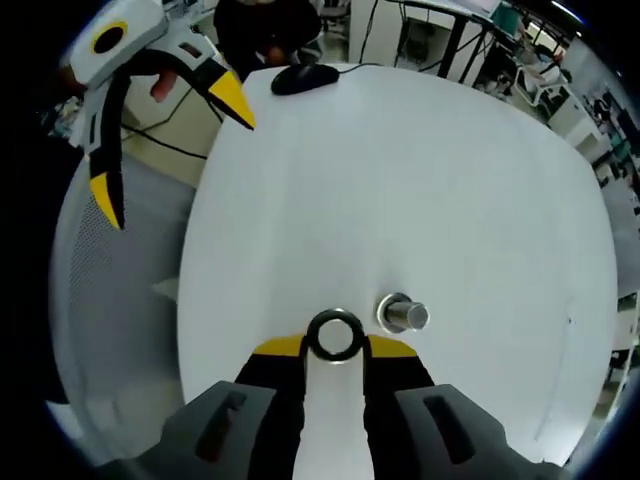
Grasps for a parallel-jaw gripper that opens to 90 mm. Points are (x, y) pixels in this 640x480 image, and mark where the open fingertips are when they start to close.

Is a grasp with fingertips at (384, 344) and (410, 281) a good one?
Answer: Yes

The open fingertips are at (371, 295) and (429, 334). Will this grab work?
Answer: Yes

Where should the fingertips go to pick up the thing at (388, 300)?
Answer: [[378, 350], [418, 275]]

